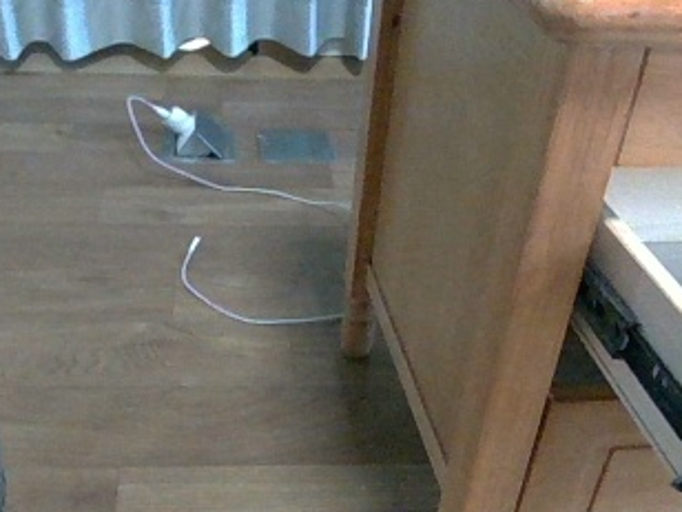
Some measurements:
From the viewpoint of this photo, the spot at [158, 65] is 70 in away.
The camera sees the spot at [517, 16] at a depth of 18 in.
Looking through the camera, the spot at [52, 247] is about 46 in away.
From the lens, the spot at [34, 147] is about 56 in away.
